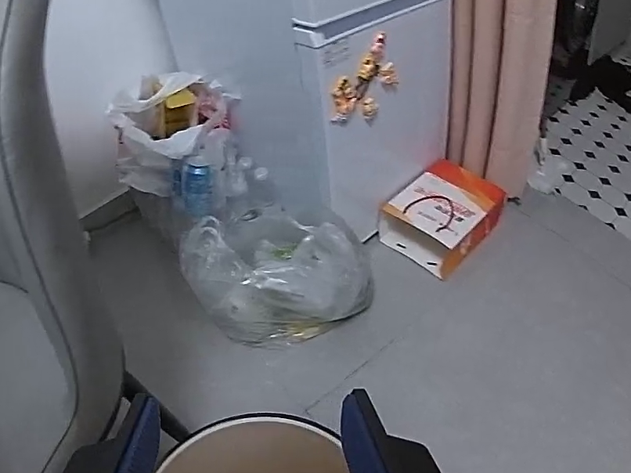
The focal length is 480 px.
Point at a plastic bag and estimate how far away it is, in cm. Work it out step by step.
Position in the image: (275, 276)
Opposite edges: (191, 287), (369, 266)
Size in pixels = √((369 - 191)² + (287 - 266)²) = 179 px
True size ≈ 34.9 cm
Distance from the camera = focal length · true size / size in pixels = 480 · 34.9 / 179 = 93.6 cm
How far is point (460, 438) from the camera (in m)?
0.800
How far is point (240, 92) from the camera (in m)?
0.997
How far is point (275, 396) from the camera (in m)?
0.933
